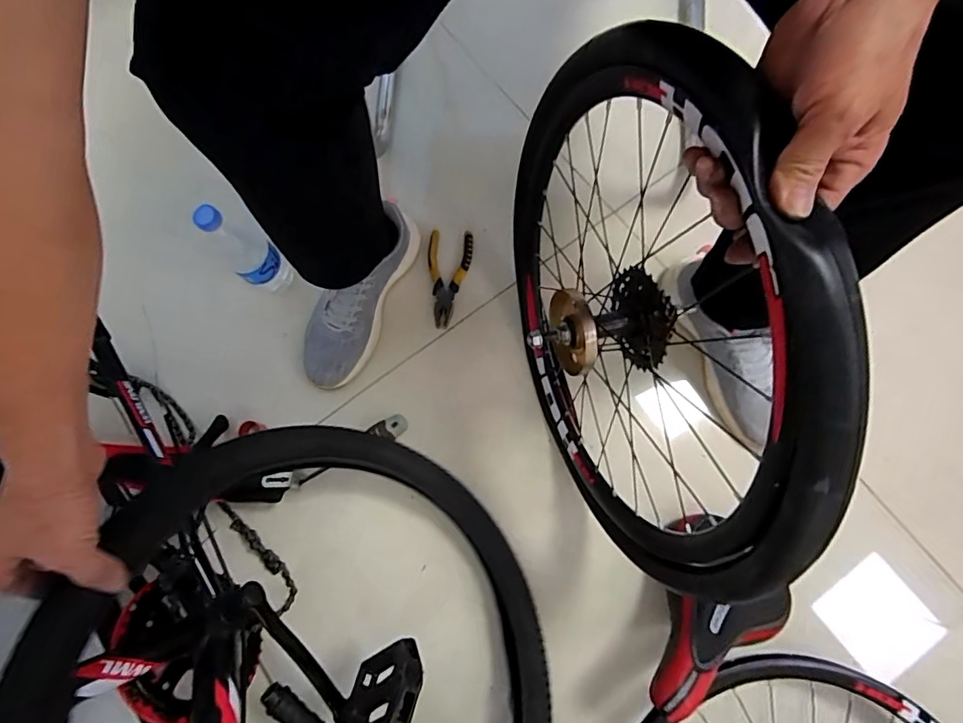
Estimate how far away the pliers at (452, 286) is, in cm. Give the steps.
Edges: (439, 235), (434, 324)
Physical span parallel to the image plane ≈ 14.0 cm
Span in pixels = √((439 − 434)² + (324 − 235)²) = 89 px
Focal length ≈ 520 px
Depth = focal length × physical span ÷ span in pixels = 520 × 14.0 ÷ 89 = 81.8 cm
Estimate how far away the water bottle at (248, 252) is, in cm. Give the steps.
Edges: (191, 217), (290, 283)
Physical span parallel to the image plane ≈ 16.4 cm
Span in pixels = √((290 − 191)² + (283 − 217)²) = 119 px
Depth = focal length × physical span ÷ span in pixels = 520 × 16.4 ÷ 119 = 71.7 cm
